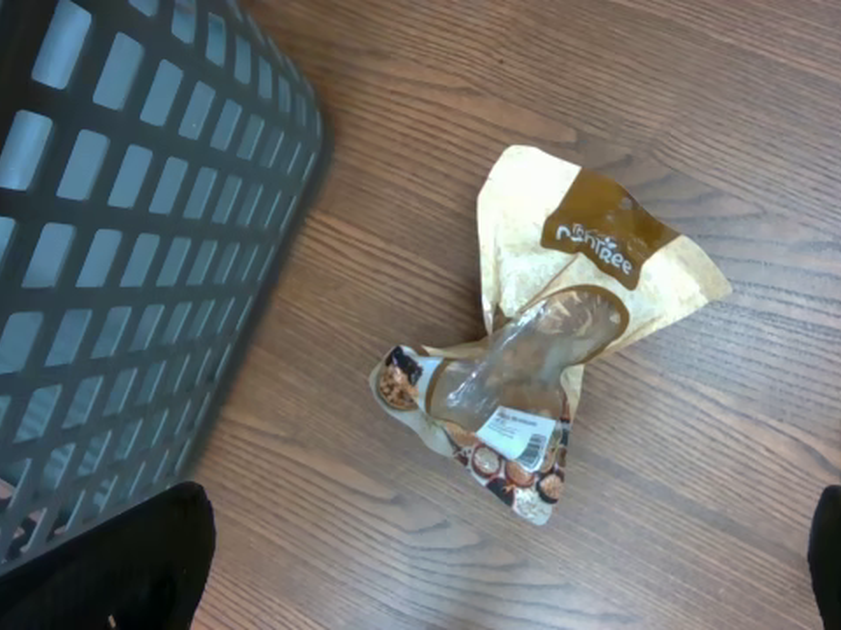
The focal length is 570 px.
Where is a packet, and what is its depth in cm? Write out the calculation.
Position in the image: (594, 277)
Endpoints: (437, 451), (633, 200)
Apparent size = √((633 - 437)² + (451 - 200)²) = 318 px
Physical size ≈ 19.3 cm
Distance = focal length · physical size / apparent size = 570 · 19.3 / 318 = 34.6 cm
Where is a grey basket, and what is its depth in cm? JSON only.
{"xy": [139, 146], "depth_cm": 23.8}
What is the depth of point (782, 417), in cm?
36.8
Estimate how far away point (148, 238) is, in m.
0.271
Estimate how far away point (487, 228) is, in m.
0.325
